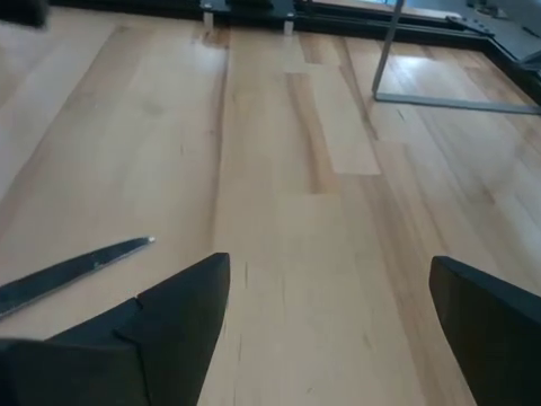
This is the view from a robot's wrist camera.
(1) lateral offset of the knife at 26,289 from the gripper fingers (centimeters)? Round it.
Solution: About 16 centimeters left.
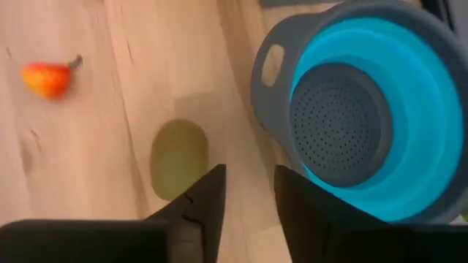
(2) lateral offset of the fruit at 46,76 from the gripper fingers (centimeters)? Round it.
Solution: About 16 centimeters left.
